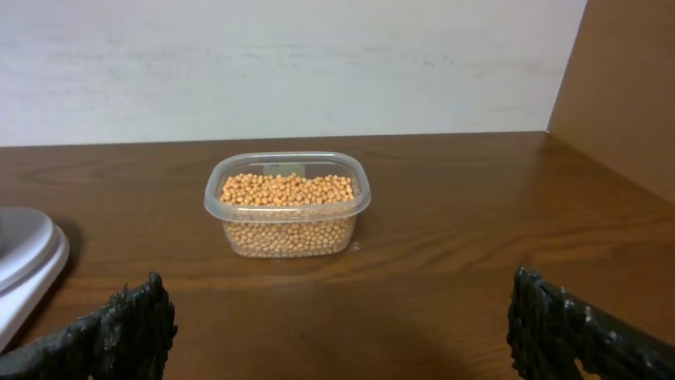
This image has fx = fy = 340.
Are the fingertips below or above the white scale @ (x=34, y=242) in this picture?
In the picture, the fingertips are below the white scale @ (x=34, y=242).
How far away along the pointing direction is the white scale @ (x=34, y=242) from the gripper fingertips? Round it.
Looking down the gripper's axis, the fingertips are behind the white scale @ (x=34, y=242) by 18 centimetres.
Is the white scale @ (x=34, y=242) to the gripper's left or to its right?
To grasp the white scale @ (x=34, y=242), the jaws have to slide left.
